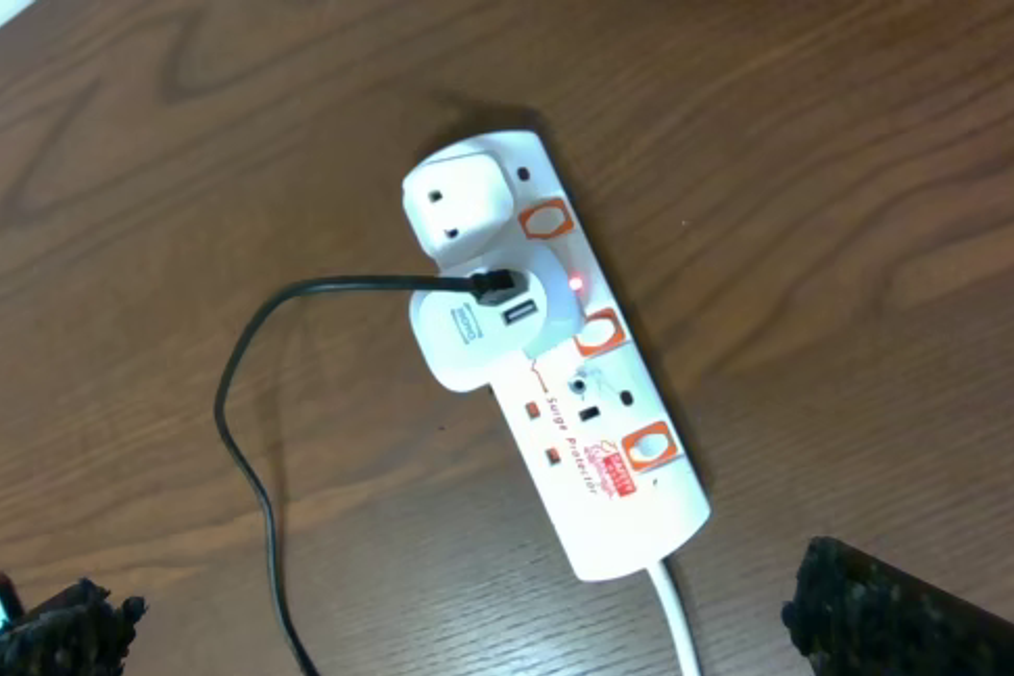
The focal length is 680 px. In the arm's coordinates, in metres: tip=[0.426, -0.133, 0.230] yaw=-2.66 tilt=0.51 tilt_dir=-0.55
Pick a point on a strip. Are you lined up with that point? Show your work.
Strip: at (604, 451)
Where the gripper would land: (562, 453)
Gap right in the picture ≈ 0.017 m
Gap up in the picture ≈ 0.001 m
Picture right, in the arm's axes = (cos(yaw), sin(yaw)) = (cos(-2.66), sin(-2.66)) = (-0.886, -0.463)
Picture up, in the arm's axes = (-sin(yaw), cos(yaw)) = (0.463, -0.886)
Move = gap right × picture right + gap up × picture up = 0.017 × (-0.886, -0.463) + 0.001 × (0.463, -0.886) = (-0.015, -0.009) m
Target = tip + move = (0.426, -0.133) + (-0.015, -0.009) = (0.411, -0.142) m
Length of the move = √((-0.015)² + (-0.009)²) = 0.017 m
Lined up (within 0.02 m)? 0.017 < 0.02, so yes
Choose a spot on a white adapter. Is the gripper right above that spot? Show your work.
White adapter: at (472, 341)
Where the gripper would land: (562, 453)
Gap right in the picture ≈ -0.034 m
Gap up in the picture ≈ 0.048 m
Picture right, in the arm's axes = (cos(yaw), sin(yaw)) = (cos(-2.66), sin(-2.66)) = (-0.886, -0.463)
Picture up, in the arm's axes = (-sin(yaw), cos(yaw)) = (0.463, -0.886)
Move = gap right × picture right + gap up × picture up = -0.034 × (-0.886, -0.463) + 0.048 × (0.463, -0.886) = (0.052, -0.027) m
Target = tip + move = (0.426, -0.133) + (0.052, -0.027) = (0.478, -0.160) m
Length of the move = √(0.052² + (-0.027)²) = 0.059 m
Lined up (within 0.02 m)? 0.059 ≥ 0.02, so no
